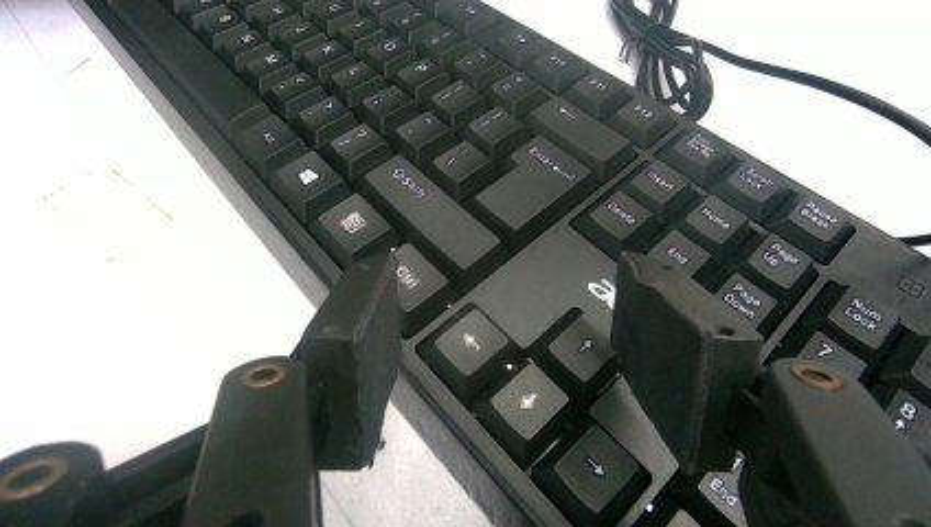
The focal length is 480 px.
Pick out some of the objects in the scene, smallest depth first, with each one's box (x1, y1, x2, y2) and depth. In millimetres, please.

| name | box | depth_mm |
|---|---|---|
| black computer keyboard | [88, 0, 931, 525] | 142 |
| black cable | [610, 0, 931, 147] | 199 |

